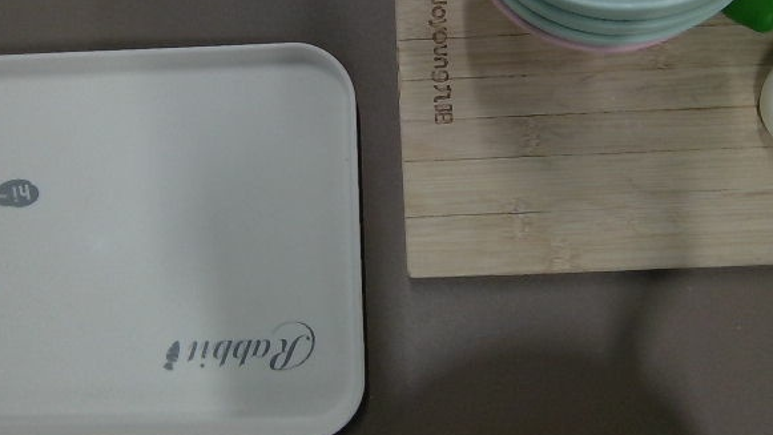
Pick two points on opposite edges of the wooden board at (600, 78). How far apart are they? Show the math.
Physical size ≈ 19.9 cm
Endpoints: (400, 85), (766, 74)
Size in the image = √((766 - 400)² + (85 - 74)²) = 366 px
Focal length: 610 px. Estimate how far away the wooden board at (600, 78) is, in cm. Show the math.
Depth = focal length × physical size / size in the image = 610 × 19.9 / 366 = 33.2 cm
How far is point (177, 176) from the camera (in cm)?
35.9
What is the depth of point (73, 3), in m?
0.36
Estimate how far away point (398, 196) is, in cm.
35.4
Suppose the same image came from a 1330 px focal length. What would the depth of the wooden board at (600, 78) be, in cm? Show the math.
Depth = focal length × physical size / size in the image = 1330 × 19.9 / 366 = 72.3 cm
